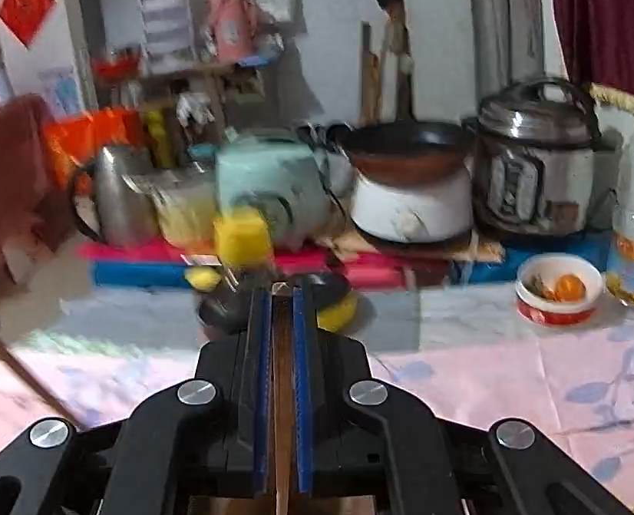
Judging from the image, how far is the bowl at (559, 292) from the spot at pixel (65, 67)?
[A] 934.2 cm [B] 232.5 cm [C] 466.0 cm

B

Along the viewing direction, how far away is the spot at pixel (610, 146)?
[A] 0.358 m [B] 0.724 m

B

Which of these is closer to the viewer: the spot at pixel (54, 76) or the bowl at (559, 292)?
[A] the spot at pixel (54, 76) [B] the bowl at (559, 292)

B

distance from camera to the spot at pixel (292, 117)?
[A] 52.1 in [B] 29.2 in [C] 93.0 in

C

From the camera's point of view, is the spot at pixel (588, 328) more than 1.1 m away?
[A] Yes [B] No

B

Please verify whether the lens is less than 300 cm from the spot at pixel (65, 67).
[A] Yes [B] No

A

